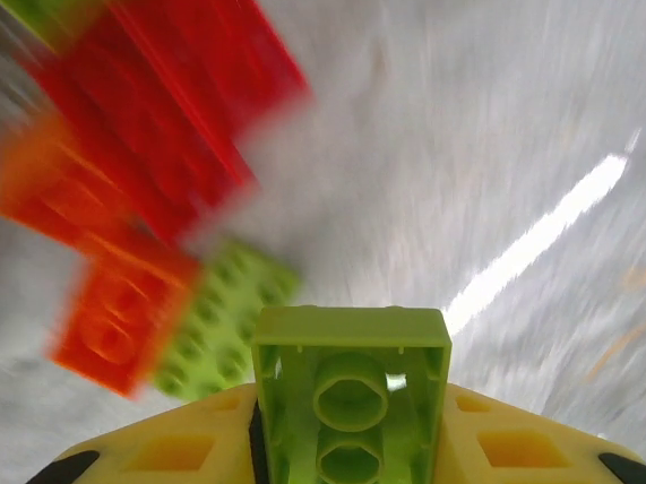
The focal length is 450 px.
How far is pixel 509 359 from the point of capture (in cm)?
16.2

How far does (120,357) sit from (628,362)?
18.1 centimetres

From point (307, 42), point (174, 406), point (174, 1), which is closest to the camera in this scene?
point (174, 1)

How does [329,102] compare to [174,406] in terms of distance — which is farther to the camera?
[174,406]

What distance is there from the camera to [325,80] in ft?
0.47

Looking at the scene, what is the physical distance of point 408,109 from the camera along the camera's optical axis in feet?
0.47

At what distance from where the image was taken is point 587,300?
15.4 centimetres

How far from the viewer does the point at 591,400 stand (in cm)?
16.3

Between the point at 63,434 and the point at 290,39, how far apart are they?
17.8 centimetres

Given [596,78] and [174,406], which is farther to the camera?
[174,406]

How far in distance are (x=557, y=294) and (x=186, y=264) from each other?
0.425ft

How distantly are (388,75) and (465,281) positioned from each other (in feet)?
0.25

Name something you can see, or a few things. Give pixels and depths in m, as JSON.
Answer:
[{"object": "lime green lego", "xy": [352, 406], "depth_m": 0.076}]

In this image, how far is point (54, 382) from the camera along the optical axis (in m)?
0.18

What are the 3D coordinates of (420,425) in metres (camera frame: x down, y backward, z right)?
(0.032, -0.077, 0.017)

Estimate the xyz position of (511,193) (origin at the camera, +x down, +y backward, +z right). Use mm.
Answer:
(-16, -147, 64)

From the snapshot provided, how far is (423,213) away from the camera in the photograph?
0.15 metres

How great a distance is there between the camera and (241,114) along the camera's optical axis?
126 millimetres
